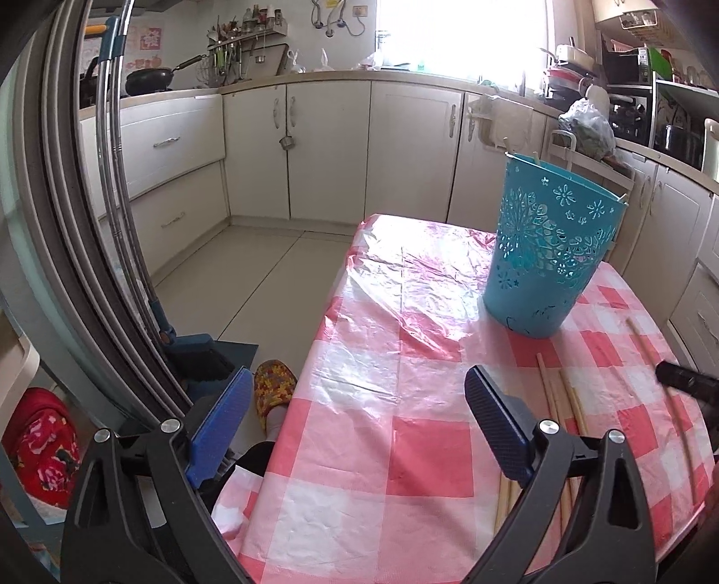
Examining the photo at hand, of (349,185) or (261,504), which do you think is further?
(349,185)

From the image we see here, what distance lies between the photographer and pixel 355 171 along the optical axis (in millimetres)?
1128

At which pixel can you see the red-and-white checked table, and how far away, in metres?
[382, 404], 0.181 metres

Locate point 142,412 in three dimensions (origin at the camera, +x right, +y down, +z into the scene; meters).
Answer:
(-0.281, 0.157, 0.254)

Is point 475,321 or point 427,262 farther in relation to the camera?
point 427,262

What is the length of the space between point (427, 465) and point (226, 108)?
4.851 ft

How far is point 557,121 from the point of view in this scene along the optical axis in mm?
764

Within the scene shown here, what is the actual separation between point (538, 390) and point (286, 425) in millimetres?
202

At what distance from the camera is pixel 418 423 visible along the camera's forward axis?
169 millimetres

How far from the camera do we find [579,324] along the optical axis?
0.254 metres

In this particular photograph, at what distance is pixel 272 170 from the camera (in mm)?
1182

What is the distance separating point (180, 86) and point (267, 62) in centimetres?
61.7

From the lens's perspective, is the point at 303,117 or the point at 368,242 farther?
the point at 303,117

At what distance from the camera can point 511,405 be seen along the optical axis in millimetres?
79

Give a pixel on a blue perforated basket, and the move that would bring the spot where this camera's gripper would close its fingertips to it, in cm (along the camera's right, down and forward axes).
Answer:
[552, 251], offset (15.9, -6.8, 5.3)

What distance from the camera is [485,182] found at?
1.015 m

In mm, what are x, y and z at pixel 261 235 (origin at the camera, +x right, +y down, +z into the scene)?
(-490, -287, 1336)

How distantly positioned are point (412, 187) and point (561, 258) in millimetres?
1028

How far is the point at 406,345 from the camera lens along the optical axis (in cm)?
22.8
